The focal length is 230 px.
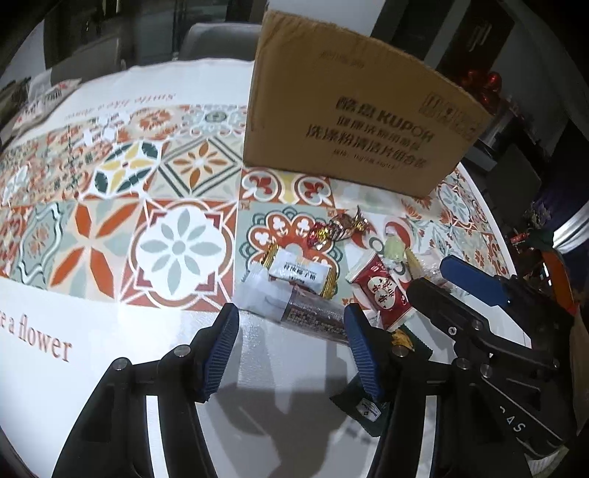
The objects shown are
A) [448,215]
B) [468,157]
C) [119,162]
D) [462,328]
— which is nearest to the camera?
[462,328]

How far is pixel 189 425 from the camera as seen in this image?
0.142 feet

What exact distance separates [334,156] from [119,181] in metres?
0.220

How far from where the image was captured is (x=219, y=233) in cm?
17.3

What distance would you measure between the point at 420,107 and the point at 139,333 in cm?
28.2

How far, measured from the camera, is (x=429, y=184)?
23.1 cm

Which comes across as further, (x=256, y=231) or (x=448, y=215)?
(x=448, y=215)

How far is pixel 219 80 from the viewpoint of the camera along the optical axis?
12.67 inches

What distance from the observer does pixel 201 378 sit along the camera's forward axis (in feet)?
0.218

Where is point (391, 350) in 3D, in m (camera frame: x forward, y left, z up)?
(0.077, -0.039, -0.040)

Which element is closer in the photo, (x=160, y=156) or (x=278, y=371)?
(x=278, y=371)

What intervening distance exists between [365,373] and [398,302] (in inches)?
3.71

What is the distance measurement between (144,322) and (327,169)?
21.2 centimetres

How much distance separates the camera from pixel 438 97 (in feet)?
0.421

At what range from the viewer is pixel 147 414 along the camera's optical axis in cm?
9.8

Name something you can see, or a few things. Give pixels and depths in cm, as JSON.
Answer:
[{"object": "red wrapped sweet", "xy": [379, 290], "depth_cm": 16.0}, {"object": "dark green packet", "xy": [362, 400], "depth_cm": 12.3}, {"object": "small white-and-gold candy packet", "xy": [300, 274], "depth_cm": 16.1}]

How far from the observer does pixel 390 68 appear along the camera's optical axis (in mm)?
115

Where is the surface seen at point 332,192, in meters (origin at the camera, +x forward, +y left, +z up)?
(0.223, -0.042, 0.059)
